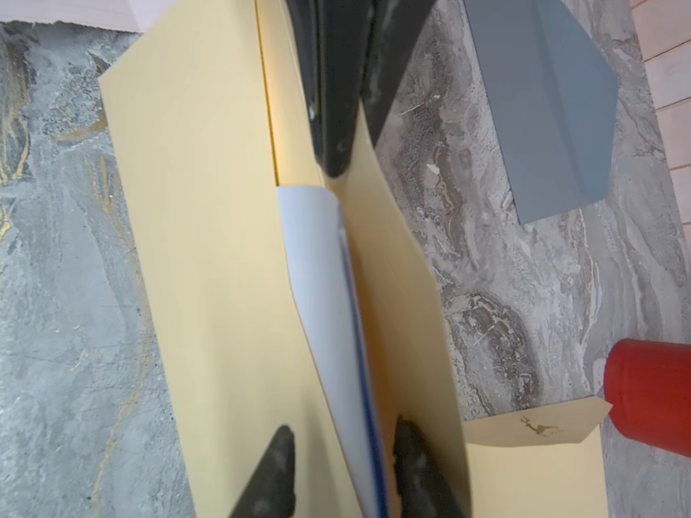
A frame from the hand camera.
Operator here: in the gripper camera, should I jog up or down to aim at the envelope at (196, 194)?

Up

Horizontal alignment with the envelope at (196, 194) requires moving which way, left or right?

Left

How far away along the pointing direction is the envelope at (196, 194) from the gripper fingertips? Report lengths in m. No need to be exact.

About 0.08 m

